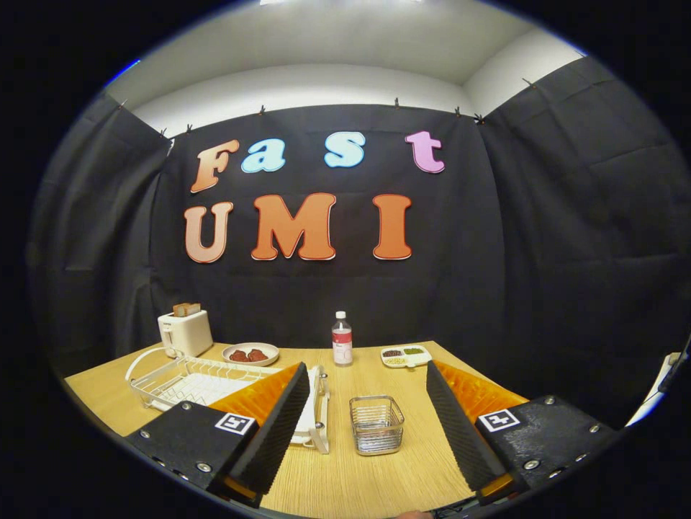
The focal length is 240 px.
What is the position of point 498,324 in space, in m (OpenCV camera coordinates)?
(0.656, 0.319, 0.825)

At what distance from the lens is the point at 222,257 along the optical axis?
3.081ft

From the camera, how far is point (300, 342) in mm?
883

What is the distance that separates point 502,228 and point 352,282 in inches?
28.19

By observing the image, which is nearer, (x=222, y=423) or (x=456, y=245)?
(x=222, y=423)

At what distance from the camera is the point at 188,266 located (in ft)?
3.109

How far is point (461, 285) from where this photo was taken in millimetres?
863

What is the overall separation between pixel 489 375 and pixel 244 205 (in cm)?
141.9

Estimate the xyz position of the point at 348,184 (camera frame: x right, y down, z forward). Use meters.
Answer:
(0.009, -0.359, 0.935)

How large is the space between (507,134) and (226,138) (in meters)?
1.433

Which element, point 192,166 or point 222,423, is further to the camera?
point 192,166

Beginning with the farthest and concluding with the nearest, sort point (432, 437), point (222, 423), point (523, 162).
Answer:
point (523, 162) > point (432, 437) > point (222, 423)

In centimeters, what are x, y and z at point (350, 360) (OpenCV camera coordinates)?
(1.1, 34.2, 63.8)

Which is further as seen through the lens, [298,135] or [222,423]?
[298,135]

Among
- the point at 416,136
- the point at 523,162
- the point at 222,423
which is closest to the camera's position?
the point at 222,423

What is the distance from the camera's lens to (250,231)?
94.1 cm

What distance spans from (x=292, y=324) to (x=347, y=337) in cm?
33.5

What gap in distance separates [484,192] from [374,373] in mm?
949

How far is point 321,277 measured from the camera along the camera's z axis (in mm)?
903

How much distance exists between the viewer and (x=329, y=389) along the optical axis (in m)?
0.491

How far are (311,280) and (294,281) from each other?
67mm

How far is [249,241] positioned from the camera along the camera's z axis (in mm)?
937

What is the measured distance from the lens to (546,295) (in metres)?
0.634
